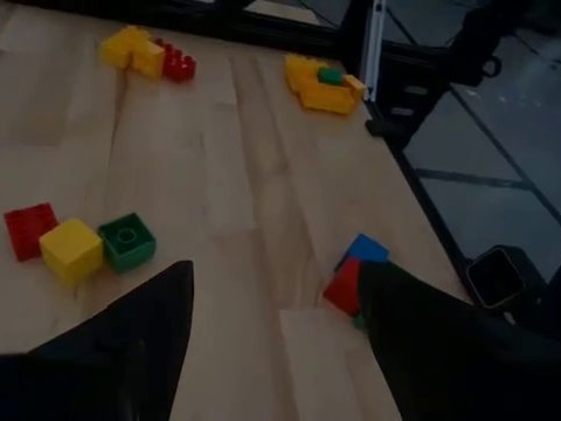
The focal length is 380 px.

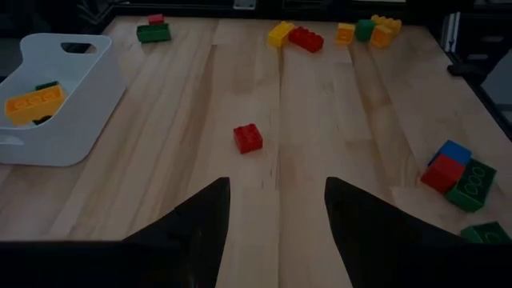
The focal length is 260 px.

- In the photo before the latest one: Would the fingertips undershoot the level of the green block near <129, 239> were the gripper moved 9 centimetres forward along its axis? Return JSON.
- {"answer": true}
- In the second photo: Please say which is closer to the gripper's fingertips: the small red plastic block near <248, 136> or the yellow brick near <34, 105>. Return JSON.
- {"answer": "small red plastic block"}
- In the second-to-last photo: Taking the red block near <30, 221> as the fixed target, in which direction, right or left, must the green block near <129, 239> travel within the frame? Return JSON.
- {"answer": "left"}
